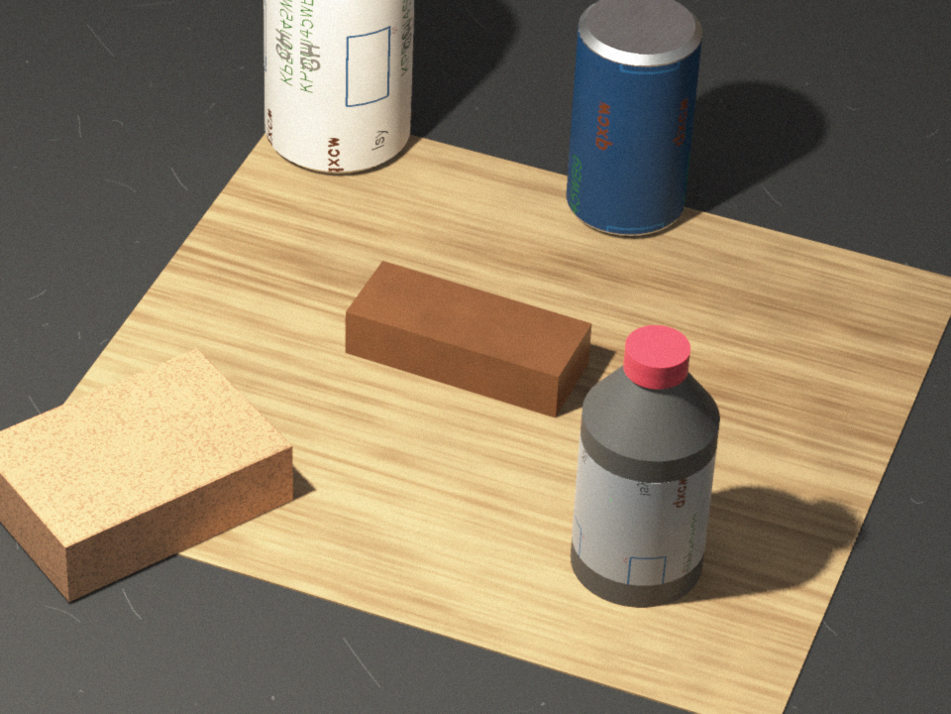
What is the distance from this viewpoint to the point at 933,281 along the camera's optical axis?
5.496ft

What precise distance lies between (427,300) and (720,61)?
1.034ft

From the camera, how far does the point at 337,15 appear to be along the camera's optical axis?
1.650 meters

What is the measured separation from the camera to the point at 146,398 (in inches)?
59.95

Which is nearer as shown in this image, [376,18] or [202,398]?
[202,398]

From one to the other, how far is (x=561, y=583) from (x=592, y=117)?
0.938ft

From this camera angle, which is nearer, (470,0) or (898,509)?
(898,509)

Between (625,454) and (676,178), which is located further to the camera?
(676,178)

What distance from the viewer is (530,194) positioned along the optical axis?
5.640 ft

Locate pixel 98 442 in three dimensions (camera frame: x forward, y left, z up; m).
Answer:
(1.497, 0.183, -0.042)

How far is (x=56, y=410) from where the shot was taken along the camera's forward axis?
4.966ft

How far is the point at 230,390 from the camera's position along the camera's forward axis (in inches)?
60.22

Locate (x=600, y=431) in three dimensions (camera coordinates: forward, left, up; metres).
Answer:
(1.425, -0.058, -0.035)

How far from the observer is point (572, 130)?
167.7 centimetres

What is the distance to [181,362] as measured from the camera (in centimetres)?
154.4

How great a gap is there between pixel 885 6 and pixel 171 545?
631 mm

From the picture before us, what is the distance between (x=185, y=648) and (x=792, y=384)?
361 millimetres
